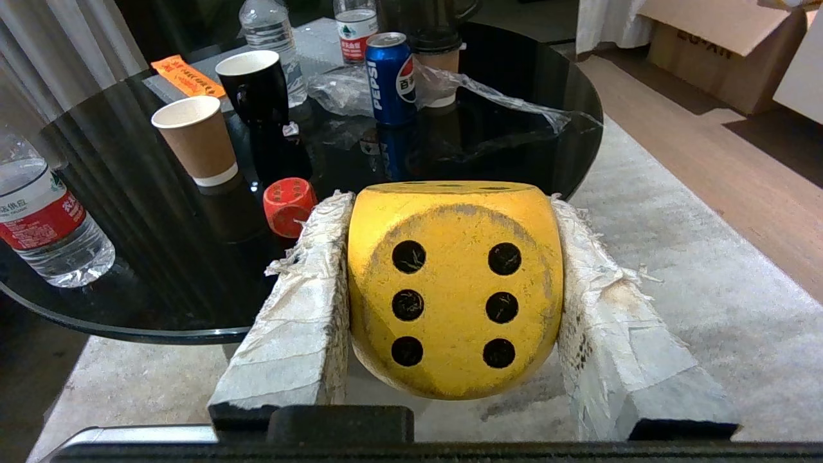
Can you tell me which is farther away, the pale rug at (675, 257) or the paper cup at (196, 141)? the pale rug
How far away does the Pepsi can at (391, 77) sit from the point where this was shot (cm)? ~57.0 cm
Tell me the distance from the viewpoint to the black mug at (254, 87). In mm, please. ~577 mm
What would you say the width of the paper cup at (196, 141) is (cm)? ~6.9 cm
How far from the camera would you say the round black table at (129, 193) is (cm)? ~55.6 cm
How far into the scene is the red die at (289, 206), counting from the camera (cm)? ~42.6 cm
